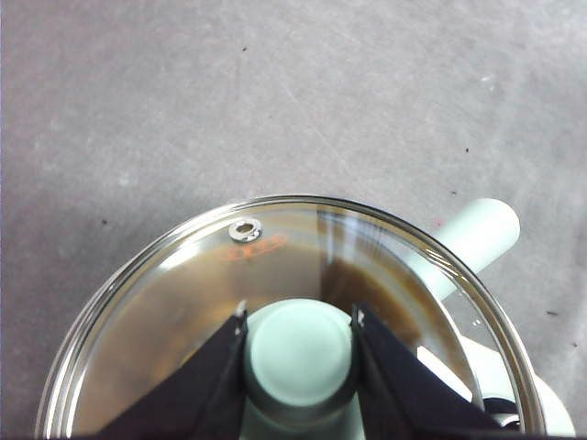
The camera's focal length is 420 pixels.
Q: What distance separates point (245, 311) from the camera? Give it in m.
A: 0.118 m.
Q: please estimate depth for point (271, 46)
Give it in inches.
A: 17.2 in.
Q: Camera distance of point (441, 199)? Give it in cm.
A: 37.0 cm.
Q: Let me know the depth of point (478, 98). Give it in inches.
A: 17.0 in.
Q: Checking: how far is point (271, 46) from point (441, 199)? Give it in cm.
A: 23.5 cm.
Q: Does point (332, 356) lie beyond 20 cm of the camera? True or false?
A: False.
